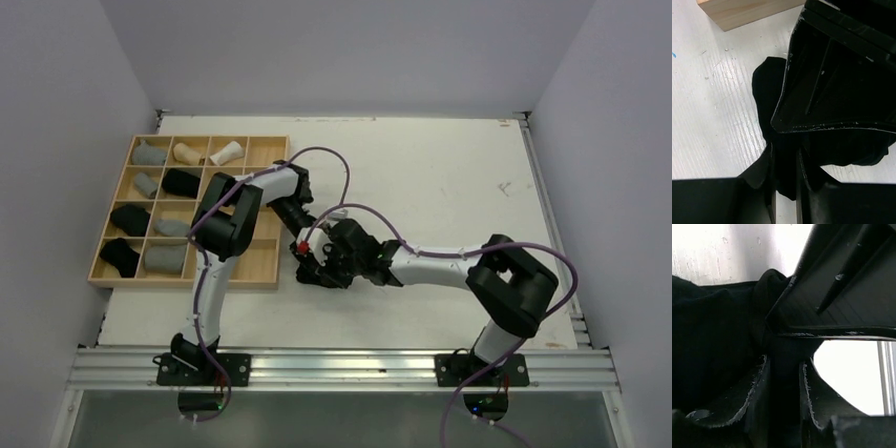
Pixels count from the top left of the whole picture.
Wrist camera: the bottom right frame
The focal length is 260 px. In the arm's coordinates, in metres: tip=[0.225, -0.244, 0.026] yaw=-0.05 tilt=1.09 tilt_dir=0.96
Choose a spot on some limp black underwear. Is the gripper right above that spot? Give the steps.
Limp black underwear: pixel (682, 334)
Spot straight below the gripper: (761, 355)
Gap right in the image ≈ -0.057 m
Gap up in the image ≈ 0.016 m
Image right, in the arm's axes = (cos(yaw), sin(yaw)) = (cos(-0.05), sin(-0.05)) = (0.999, -0.050)
Image up, in the arm's axes = (-sin(yaw), cos(yaw)) = (0.050, 0.999)
Move = gap right × image right + gap up × image up = -0.057 × (0.999, -0.050) + 0.016 × (0.050, 0.999) = (-0.056, 0.019) m
New position = tip + move = (0.225, -0.244) + (-0.056, 0.019) = (0.169, -0.225) m
Length of the move = √((-0.056)² + 0.019²) = 0.059 m
Lined up (within 0.02 m)? 0.059 ≥ 0.02, so no
